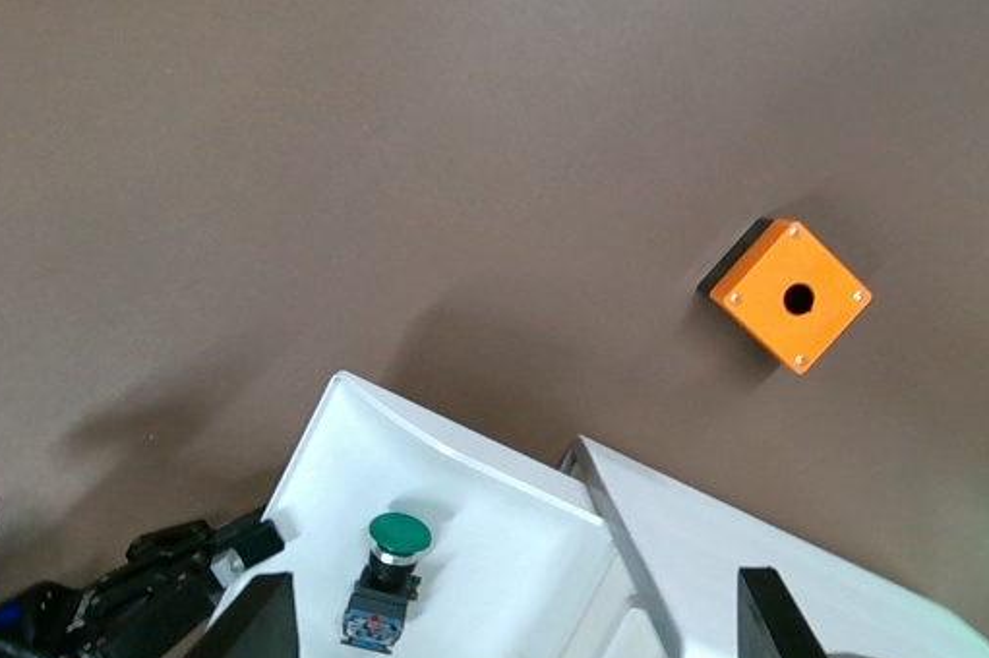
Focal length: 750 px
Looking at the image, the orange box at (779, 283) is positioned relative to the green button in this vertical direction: up.
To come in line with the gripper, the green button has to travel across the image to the right.
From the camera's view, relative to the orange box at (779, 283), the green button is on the left.
